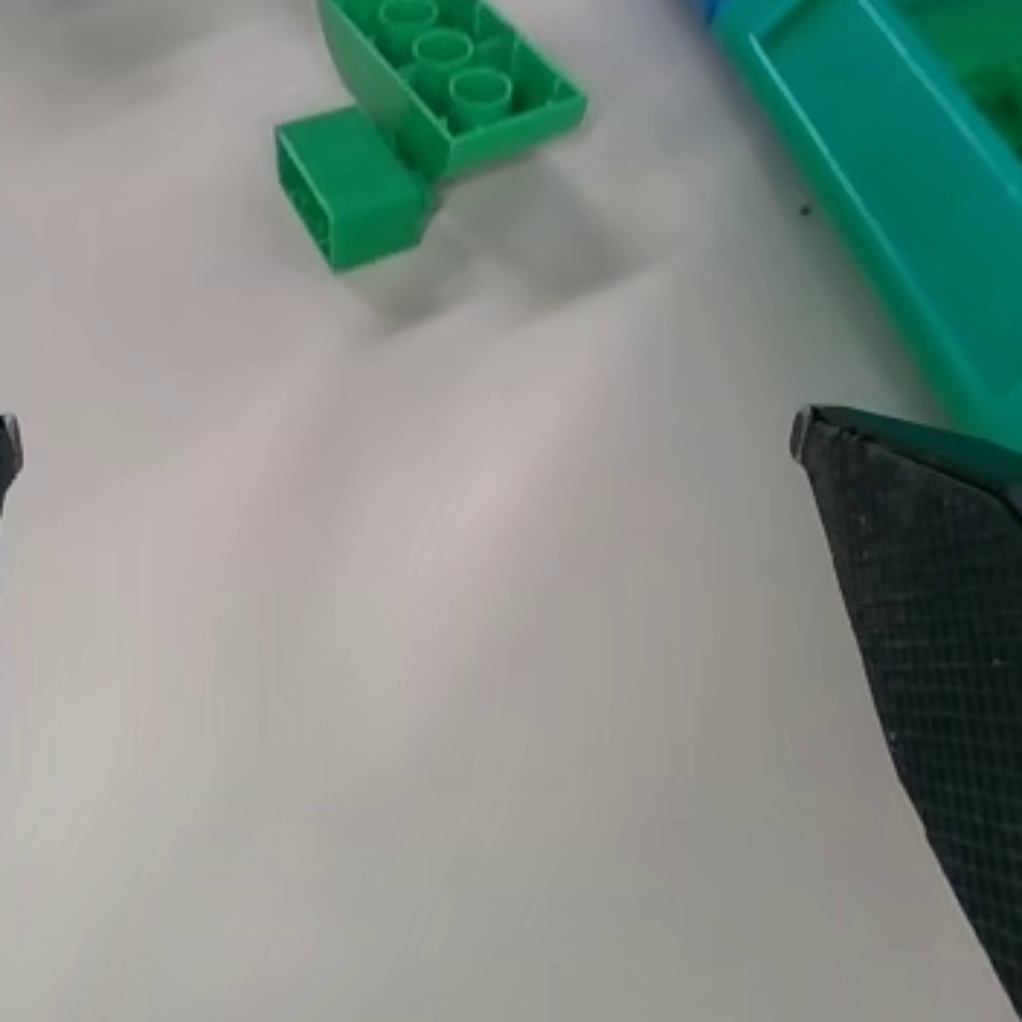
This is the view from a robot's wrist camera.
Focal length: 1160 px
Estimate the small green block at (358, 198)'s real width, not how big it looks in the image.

2.2 cm

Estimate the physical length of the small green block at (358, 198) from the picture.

3.3 cm

